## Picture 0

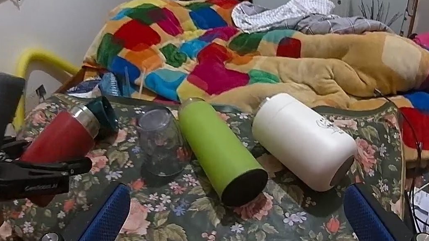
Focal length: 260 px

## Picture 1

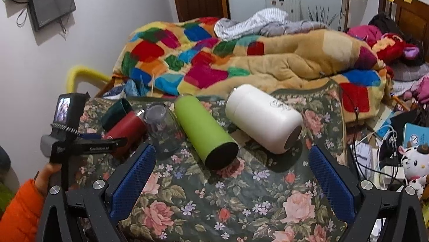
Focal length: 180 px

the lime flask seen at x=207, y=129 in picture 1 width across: 62 mm
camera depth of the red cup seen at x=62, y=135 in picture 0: 222 mm
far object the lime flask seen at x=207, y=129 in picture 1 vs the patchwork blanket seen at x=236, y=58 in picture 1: the patchwork blanket
